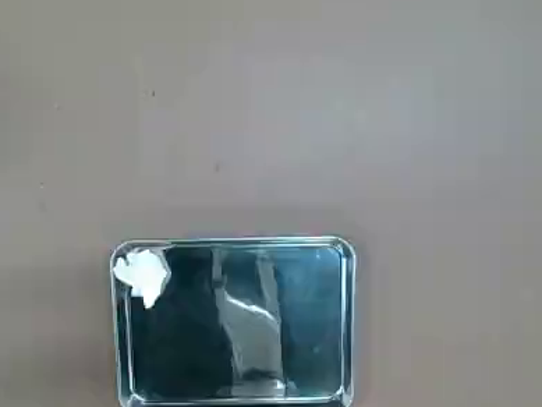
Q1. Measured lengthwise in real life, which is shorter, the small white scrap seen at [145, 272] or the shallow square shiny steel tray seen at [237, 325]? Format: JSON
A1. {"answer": "small white scrap"}

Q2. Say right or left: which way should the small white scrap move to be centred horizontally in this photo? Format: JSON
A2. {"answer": "right"}

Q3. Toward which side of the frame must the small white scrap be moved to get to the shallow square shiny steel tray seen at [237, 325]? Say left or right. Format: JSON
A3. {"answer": "right"}

